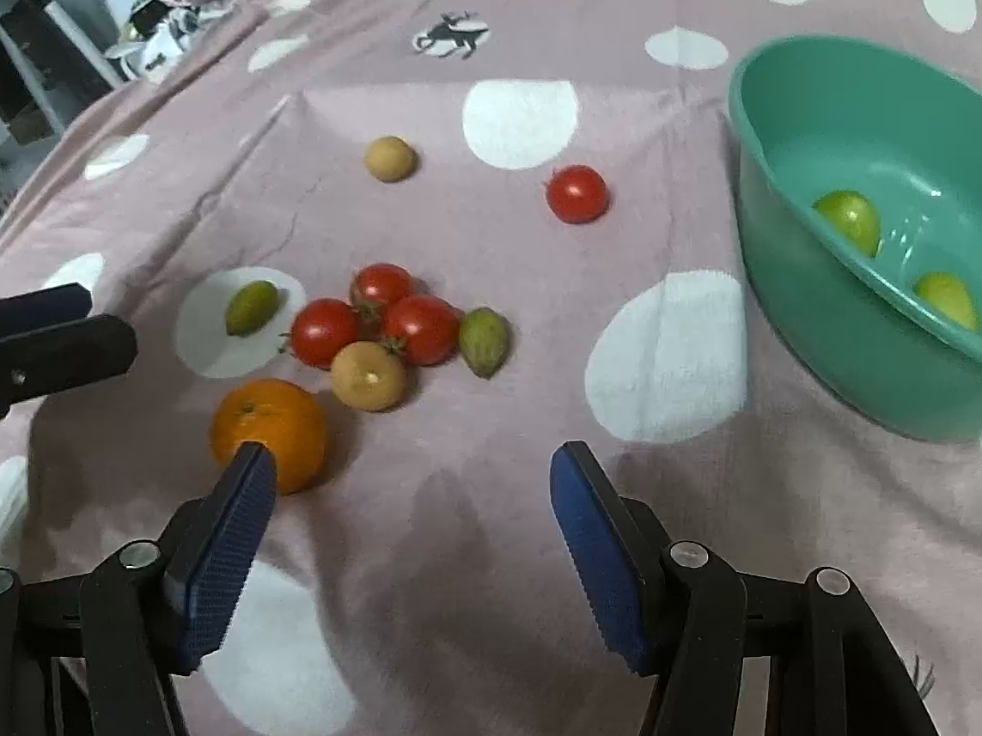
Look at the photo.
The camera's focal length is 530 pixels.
To stop the tomato at 420,327 from being pushed sideways into the green oval fruit at 253,304, which side of the tomato at 420,327 should a stopper go on, left or right, as the camera sees it? Format: JSON
Answer: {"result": "left"}
Reading the image from its left edge, does the tomato at 420,327 come later than the green oval fruit at 253,304? Format: JSON
Answer: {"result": "yes"}
